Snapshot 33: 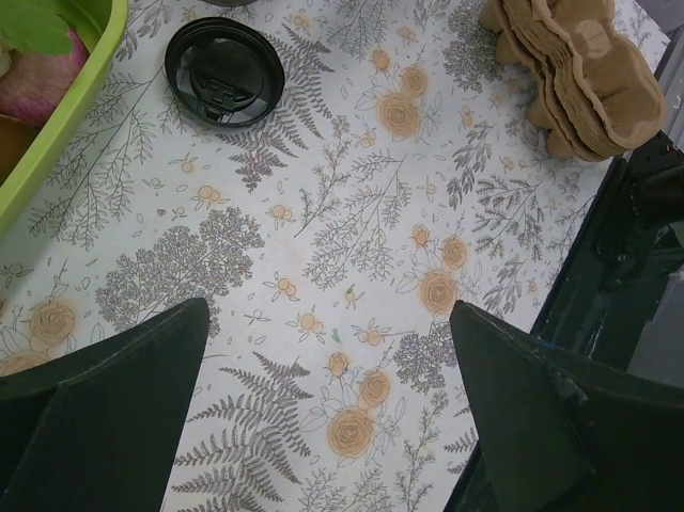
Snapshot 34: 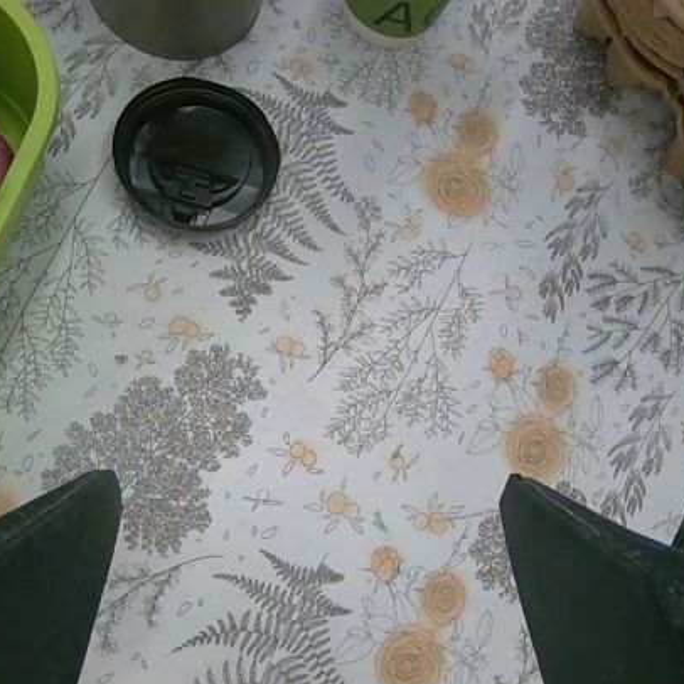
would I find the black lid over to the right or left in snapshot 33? left
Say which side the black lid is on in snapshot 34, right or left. left
